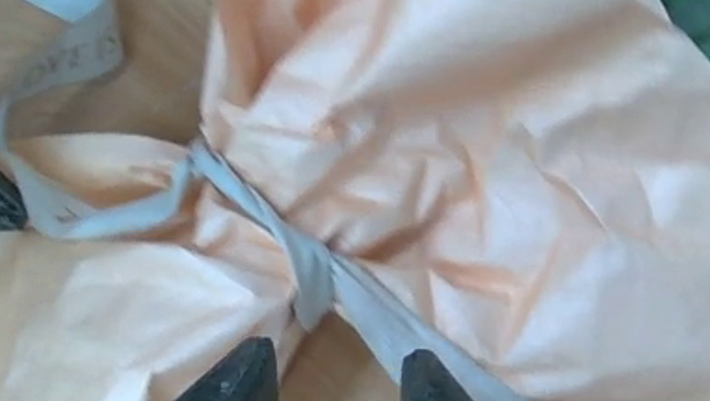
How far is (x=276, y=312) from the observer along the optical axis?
211 mm

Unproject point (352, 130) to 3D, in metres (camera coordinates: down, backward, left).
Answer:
(-0.018, -0.218, 0.001)

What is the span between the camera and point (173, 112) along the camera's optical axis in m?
0.30

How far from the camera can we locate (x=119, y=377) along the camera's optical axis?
210mm

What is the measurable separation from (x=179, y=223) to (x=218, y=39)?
0.05 m

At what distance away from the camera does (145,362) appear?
0.21 metres

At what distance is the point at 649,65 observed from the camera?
0.20 metres

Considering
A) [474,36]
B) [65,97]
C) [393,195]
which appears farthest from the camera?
[65,97]

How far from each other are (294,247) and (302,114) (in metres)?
0.04

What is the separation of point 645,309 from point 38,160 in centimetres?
18.6

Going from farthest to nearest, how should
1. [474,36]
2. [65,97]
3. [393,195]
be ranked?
[65,97] > [393,195] > [474,36]

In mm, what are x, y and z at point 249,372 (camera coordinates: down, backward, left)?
(27, -123, 16)

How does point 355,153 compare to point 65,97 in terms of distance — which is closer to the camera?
point 355,153

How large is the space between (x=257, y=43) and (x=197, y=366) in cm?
9.6

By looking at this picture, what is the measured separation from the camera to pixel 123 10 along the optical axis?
0.31 meters

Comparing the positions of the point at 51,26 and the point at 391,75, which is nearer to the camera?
the point at 391,75

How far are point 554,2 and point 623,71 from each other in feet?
0.08

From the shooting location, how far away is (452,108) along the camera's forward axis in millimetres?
217

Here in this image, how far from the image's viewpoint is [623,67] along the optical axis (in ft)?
0.66

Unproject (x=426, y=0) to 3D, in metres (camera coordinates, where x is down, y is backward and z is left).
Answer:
(-0.049, -0.203, -0.018)

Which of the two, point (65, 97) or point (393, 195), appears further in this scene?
point (65, 97)

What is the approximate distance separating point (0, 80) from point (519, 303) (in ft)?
0.73

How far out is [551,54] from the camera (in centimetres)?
20.4
